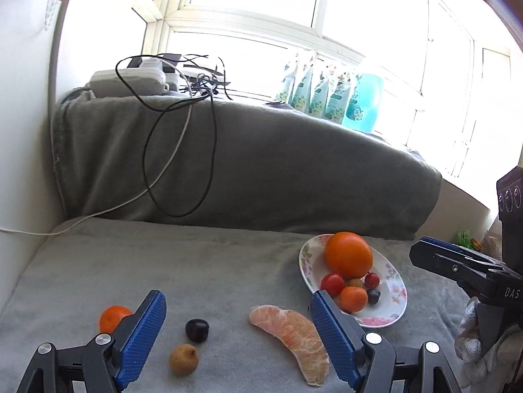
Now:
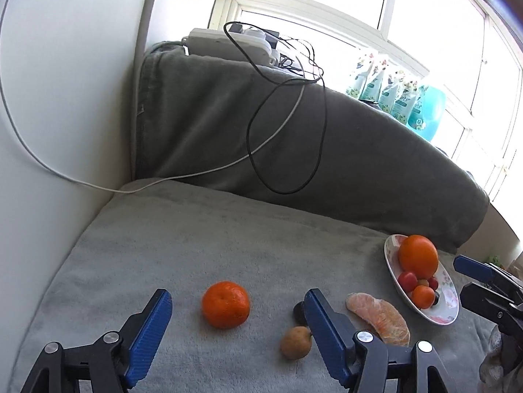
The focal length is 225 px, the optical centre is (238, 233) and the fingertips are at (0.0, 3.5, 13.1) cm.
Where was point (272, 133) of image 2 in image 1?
[169, 157]
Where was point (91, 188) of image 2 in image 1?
[24, 235]
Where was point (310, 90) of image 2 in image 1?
[198, 109]
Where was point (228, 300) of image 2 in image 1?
[112, 322]
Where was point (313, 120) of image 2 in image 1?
[204, 137]
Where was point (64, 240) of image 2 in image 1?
[7, 281]
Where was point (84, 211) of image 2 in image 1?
[22, 255]
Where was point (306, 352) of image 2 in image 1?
[192, 368]
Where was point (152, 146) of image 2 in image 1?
[72, 190]
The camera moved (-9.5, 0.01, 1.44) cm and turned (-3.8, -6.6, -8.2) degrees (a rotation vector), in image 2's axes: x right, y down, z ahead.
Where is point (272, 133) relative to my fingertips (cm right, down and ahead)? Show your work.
In image 1: (169, 157)
Lens distortion: too large to triangulate
Estimated depth ≈ 28.9 cm
Right of the camera ≈ 4.8 cm
Down from the camera ≈ -13.9 cm
From the fingertips = (right, down, depth) − fingertips = (4.8, -13.9, 28.9) − (0.0, 3.5, 13.1) = (4.8, -17.4, 15.8) cm
Between the fingers? no
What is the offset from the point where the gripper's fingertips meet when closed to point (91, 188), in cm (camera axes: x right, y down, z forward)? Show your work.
In image 1: (24, 235)
Lens distortion: too large to triangulate
Estimated depth ≈ 22.5 cm
Right of the camera ≈ -17.8 cm
Down from the camera ≈ -5.4 cm
From the fingertips = (right, down, depth) − fingertips = (-17.8, -5.4, 22.5) − (0.0, 3.5, 13.1) = (-17.8, -8.9, 9.4) cm
Between the fingers? no
